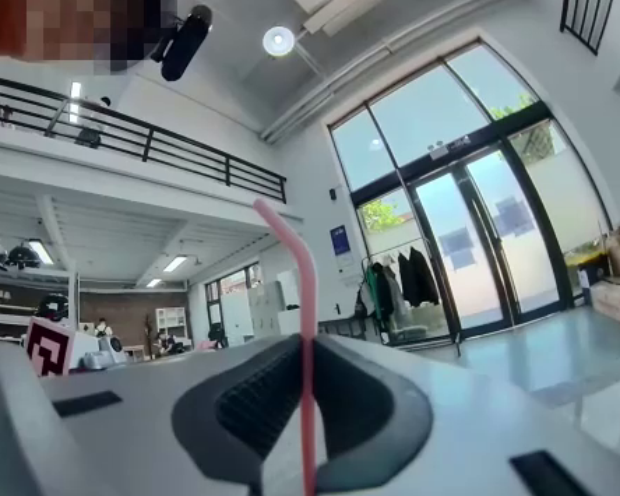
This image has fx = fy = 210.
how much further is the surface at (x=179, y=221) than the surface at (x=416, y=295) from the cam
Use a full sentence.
The difference in camera distance, the surface at (x=179, y=221) minus the surface at (x=416, y=295), is 0.41 m.
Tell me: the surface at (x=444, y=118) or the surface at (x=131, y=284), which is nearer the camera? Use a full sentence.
Of the surface at (x=444, y=118) and the surface at (x=131, y=284), the camera is closer to the surface at (x=444, y=118).
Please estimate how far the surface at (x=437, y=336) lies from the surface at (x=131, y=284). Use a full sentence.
The distance from the surface at (x=437, y=336) to the surface at (x=131, y=284) is 7.47 m.
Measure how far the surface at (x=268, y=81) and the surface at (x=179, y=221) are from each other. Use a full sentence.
Going straight from the surface at (x=268, y=81) to the surface at (x=179, y=221) covers 3.54 m.
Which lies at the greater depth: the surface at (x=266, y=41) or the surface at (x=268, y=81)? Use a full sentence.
When the surface at (x=266, y=41) and the surface at (x=268, y=81) are compared by camera distance, the farther is the surface at (x=268, y=81).
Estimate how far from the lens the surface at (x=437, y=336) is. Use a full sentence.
The surface at (x=437, y=336) is at a depth of 2.62 m.
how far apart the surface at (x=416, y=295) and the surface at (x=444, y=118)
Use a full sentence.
Measured in 3D, the distance from the surface at (x=416, y=295) to the surface at (x=444, y=118) is 2.74 m.
